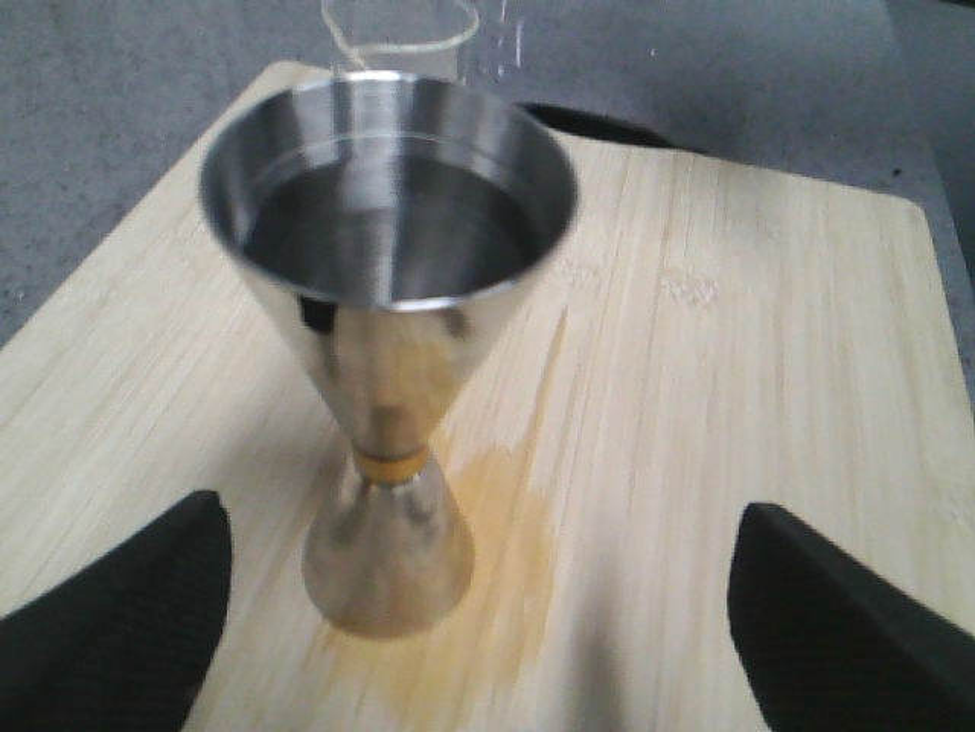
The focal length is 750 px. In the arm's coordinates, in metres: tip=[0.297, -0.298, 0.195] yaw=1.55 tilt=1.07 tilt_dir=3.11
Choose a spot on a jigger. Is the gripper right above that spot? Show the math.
Jigger: pixel (389, 383)
Spot straight below the gripper: (465, 681)
Gap right in the image: about -0.015 m
Gap up in the image: about 0.010 m
Image right, in the arm's axes = (cos(yaw), sin(yaw)) = (cos(1.55), sin(1.55)) = (0.021, 1.000)
Image up, in the arm's axes = (-sin(yaw), cos(yaw)) = (-1.000, 0.021)
Move = gap right * image right + gap up * image up = -0.015 * (0.021, 1.000) + 0.010 * (-1.000, 0.021) = (-0.010, -0.015) m
New position = tip + move = (0.297, -0.298) + (-0.010, -0.015) = (0.287, -0.313) m
Length of the move = sqrt((-0.010)^2 + (-0.015)^2) = 0.018 m
Lined up (within 0.02 m)? 0.018 < 0.02, so yes
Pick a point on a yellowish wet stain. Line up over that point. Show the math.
Yellowish wet stain: pixel (503, 520)
Spot straight below the gripper: (465, 681)
Gap right in the image: about 0.008 m
Gap up in the image: about 0.039 m
Image right, in the arm's axes = (cos(yaw), sin(yaw)) = (cos(1.55), sin(1.55)) = (0.021, 1.000)
Image up, in the arm's axes = (-sin(yaw), cos(yaw)) = (-1.000, 0.021)
Move = gap right * image right + gap up * image up = 0.008 * (0.021, 1.000) + 0.039 * (-1.000, 0.021) = (-0.039, 0.009) m
New position = tip + move = (0.297, -0.298) + (-0.039, 0.009) = (0.258, -0.289) m
Length of the move = sqrt((-0.039)^2 + 0.009^2) = 0.040 m
Lined up before the move (within 0.02 m)? 0.040 >= 0.02, so no
